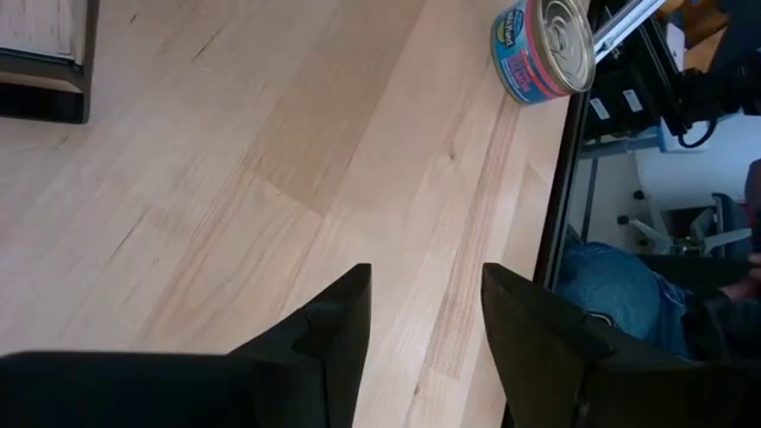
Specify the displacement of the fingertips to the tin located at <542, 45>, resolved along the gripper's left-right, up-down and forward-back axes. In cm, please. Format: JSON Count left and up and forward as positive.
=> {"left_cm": -10, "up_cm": 8, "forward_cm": 20}
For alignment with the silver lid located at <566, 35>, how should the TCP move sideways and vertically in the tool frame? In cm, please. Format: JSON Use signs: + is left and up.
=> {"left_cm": -13, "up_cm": 9}
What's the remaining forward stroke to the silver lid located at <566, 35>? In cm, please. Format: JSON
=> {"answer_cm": 22}
